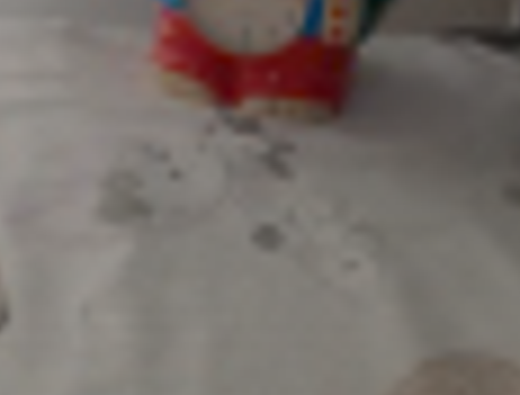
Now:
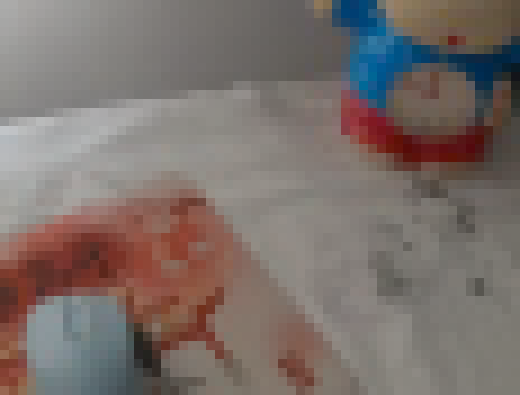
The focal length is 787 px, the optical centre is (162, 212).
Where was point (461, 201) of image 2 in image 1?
[279, 140]
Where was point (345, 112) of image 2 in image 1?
[157, 37]
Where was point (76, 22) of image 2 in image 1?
out of view
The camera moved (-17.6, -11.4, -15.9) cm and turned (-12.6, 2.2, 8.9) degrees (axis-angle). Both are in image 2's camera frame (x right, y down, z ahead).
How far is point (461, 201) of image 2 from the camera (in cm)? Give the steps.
Match in image 1: (279, 140)
Lens distortion: too large to triangulate
Depth by eye ≈ 52.1 cm
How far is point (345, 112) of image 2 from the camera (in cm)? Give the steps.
Match in image 1: (157, 37)
Lens distortion: small
Corrected for the turn = (157, 37) rotated by (12.6, -2.2, -8.9) degrees = (82, -151)
Disparity in x = 82 - 345 = -263 px
Pixels from centre = 82 - 162 = -80 px
Depth = (focal length × move right - pixels from centre × move ahead) / disparity = (787 × (-17.6) - (-80) × (-15.9)) / (-263) = (-13851.2 - 1272) / (-263) = -15123.2 / (-263) = 57.5 cm
